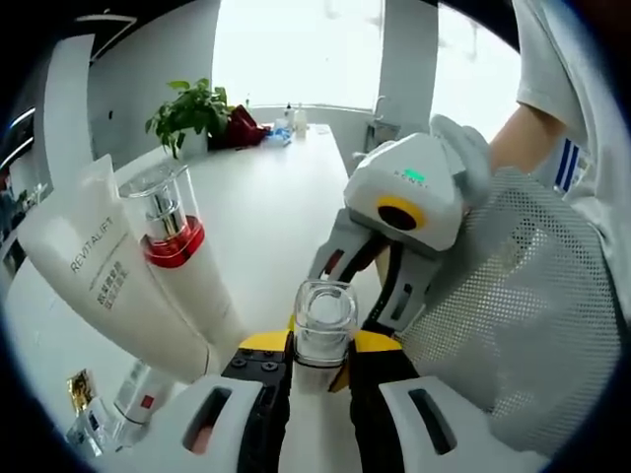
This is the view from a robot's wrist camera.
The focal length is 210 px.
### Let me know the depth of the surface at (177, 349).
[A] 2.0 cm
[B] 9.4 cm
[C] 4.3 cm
[B] 9.4 cm

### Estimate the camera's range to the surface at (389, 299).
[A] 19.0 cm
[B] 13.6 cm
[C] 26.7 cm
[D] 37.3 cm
[B] 13.6 cm

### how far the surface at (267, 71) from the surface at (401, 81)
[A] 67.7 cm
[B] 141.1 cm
[B] 141.1 cm

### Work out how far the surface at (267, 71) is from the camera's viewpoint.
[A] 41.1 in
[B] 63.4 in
[B] 63.4 in

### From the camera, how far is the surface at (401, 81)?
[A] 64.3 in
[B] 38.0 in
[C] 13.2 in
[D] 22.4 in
[A] 64.3 in

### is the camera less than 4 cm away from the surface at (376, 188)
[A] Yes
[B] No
[B] No

